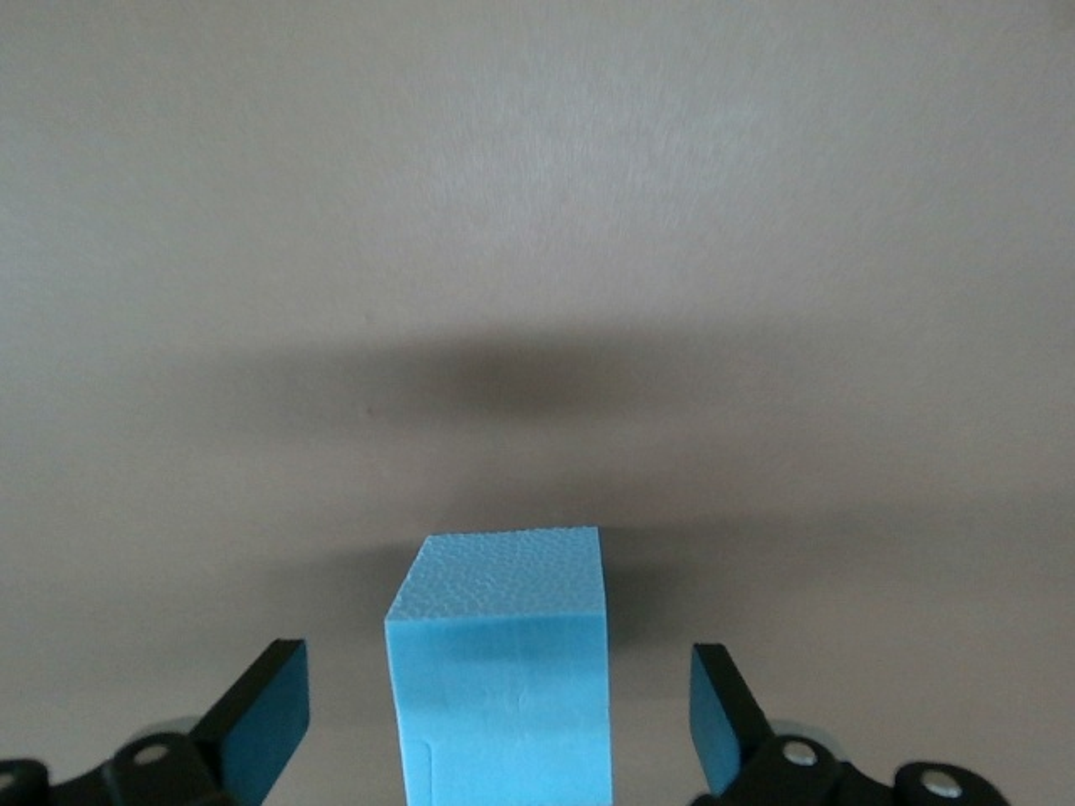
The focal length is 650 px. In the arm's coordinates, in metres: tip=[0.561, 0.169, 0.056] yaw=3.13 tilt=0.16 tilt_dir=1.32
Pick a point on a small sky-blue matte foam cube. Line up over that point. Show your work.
Small sky-blue matte foam cube: at (494, 625)
Spot straight below the gripper: (501, 656)
Offset right in the image ≈ -0.001 m
Offset up in the image ≈ 0.013 m
Image right, in the arm's axes = (cos(yaw), sin(yaw)) = (cos(3.13), sin(3.13)) = (-1.000, 0.012)
Image up, in the arm's axes = (-sin(yaw), cos(yaw)) = (-0.012, -1.000)
Move = offset right · image right + offset up · image up = -0.001 · (-1.000, 0.012) + 0.013 · (-0.012, -1.000) = (0.001, -0.013) m
Target = tip + move = (0.561, 0.169) + (0.001, -0.013) = (0.562, 0.156) m
Length of the move = √(0.001² + (-0.013)²) = 0.013 m
Lined up to begin with (within 0.02 m)? 0.013 < 0.02, so yes
